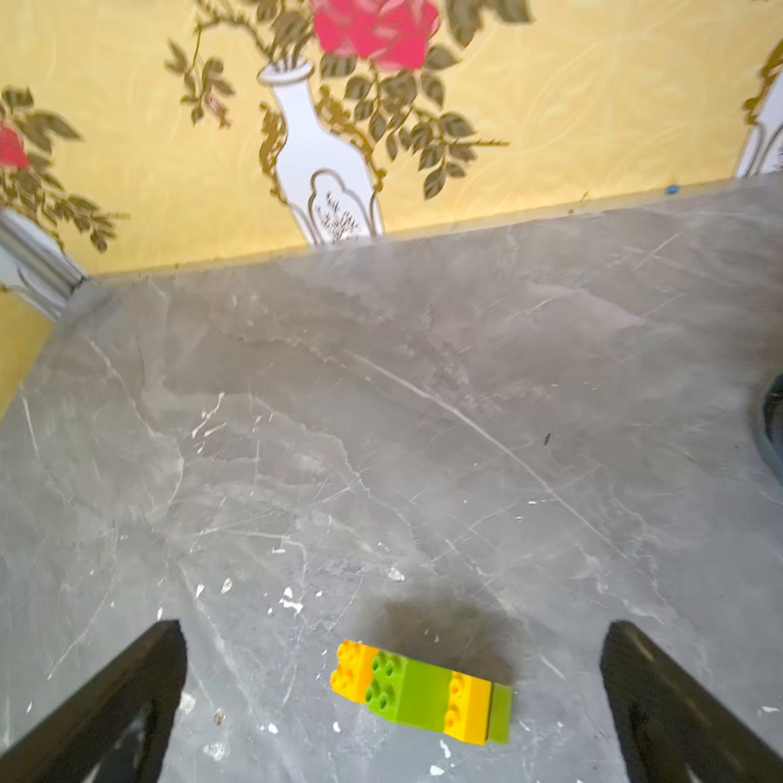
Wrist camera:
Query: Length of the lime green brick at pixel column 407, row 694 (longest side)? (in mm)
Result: Approx. 48 millimetres.
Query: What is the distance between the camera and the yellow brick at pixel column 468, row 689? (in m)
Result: Approx. 0.267 metres.
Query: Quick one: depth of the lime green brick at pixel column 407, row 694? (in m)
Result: Approx. 0.260 metres.
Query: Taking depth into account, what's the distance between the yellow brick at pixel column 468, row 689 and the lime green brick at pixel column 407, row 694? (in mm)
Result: Approx. 38 millimetres.
